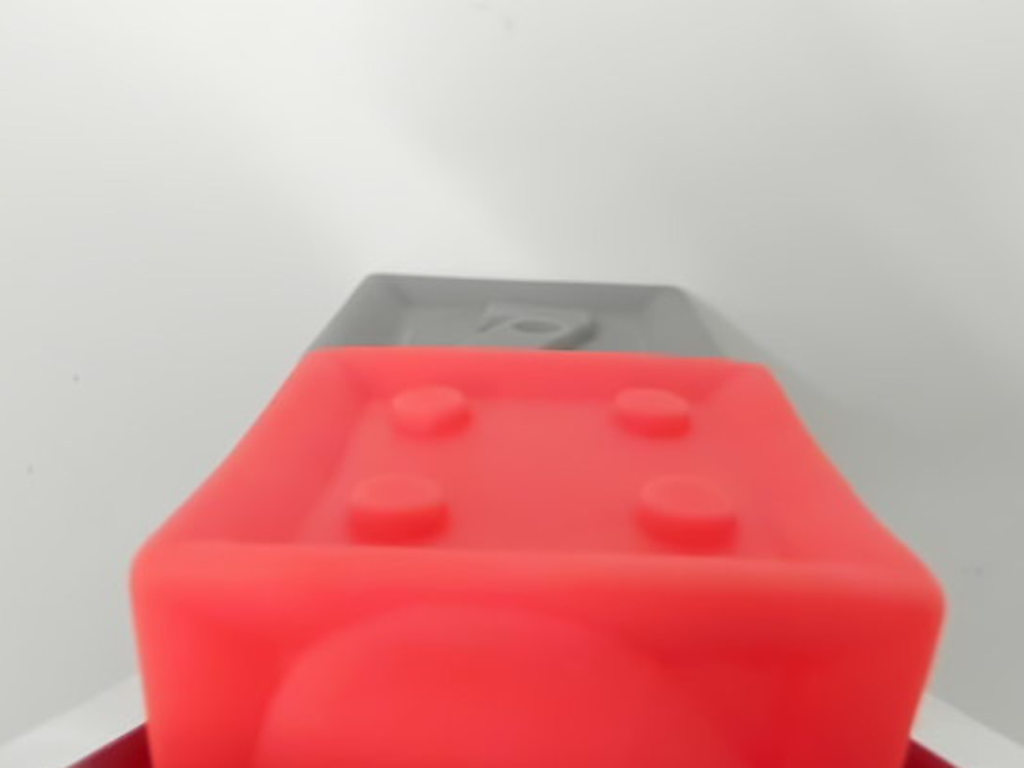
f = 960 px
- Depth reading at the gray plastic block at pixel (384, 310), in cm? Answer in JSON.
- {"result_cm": 14.9}
